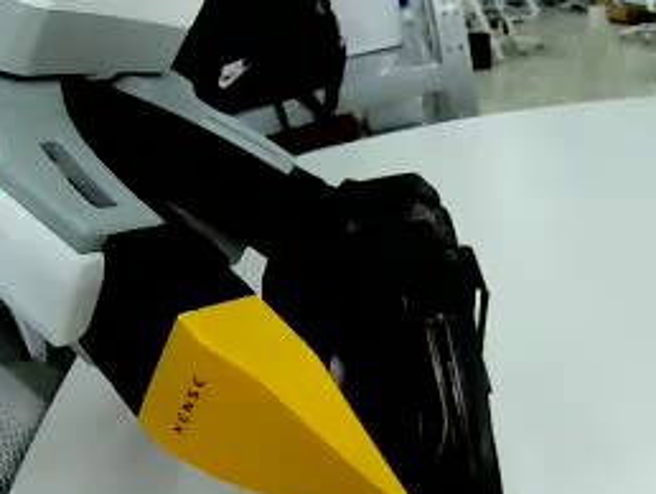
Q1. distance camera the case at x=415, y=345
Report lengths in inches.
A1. That's 4.2 in.

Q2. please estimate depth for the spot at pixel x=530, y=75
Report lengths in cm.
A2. 309.8 cm from the camera.

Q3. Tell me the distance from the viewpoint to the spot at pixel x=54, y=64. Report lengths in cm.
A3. It's about 11.1 cm away.

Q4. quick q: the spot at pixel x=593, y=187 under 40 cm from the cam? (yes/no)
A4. Yes.

